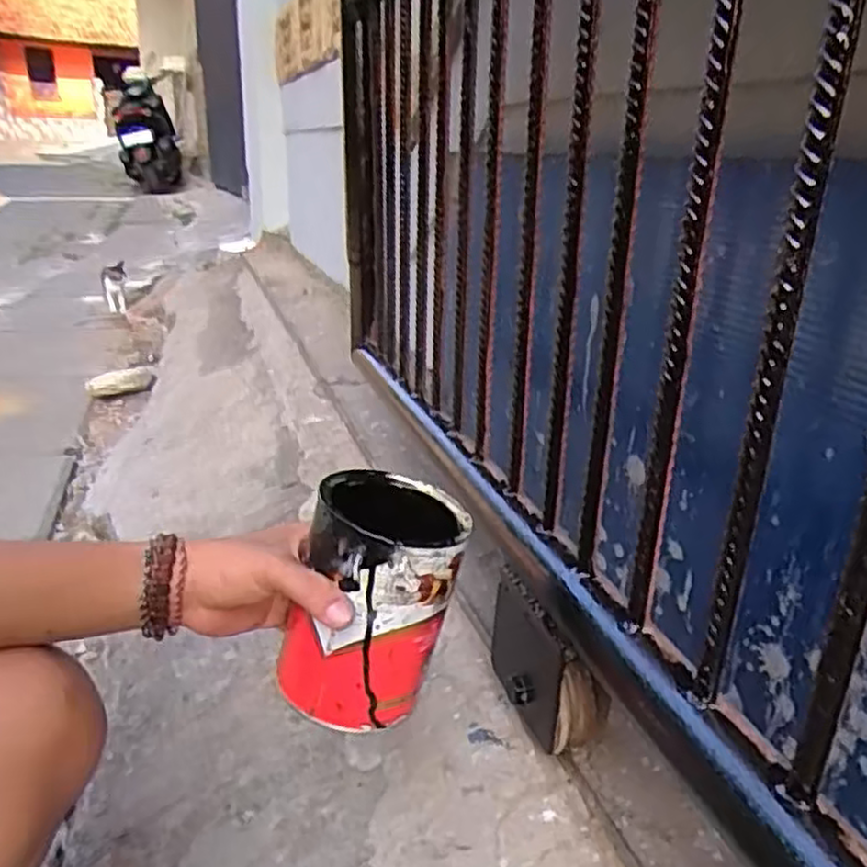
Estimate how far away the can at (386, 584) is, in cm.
47.7
